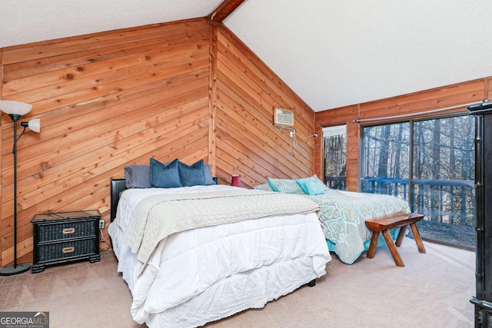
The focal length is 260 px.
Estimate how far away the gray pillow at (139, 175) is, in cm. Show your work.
Edge pixels: (124, 176), (150, 176)
Actual size ≈ 31.8 cm
Size in the image = 150 - 124 = 26 px
Depth = focal length * actual size / size in the image = 260 * 31.8 / 26 = 318.0 cm
